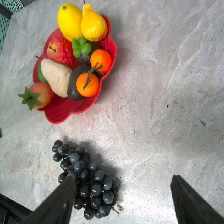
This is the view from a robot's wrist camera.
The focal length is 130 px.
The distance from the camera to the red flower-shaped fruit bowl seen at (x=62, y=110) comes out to 0.299 m.
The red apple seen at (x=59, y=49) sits 0.303 m from the gripper's fingertips.
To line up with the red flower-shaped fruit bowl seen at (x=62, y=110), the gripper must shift left.
